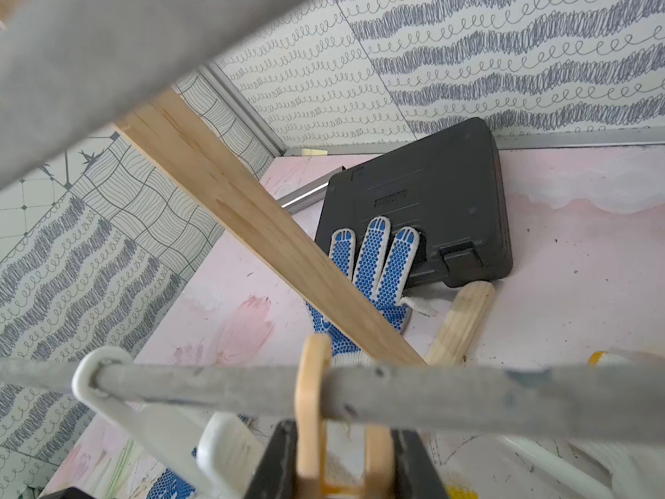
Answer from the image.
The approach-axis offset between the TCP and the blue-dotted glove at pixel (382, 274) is 0.306 metres.
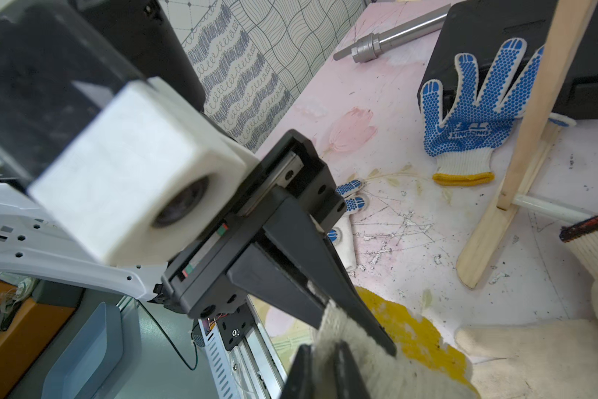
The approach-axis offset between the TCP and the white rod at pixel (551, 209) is 0.183 metres.
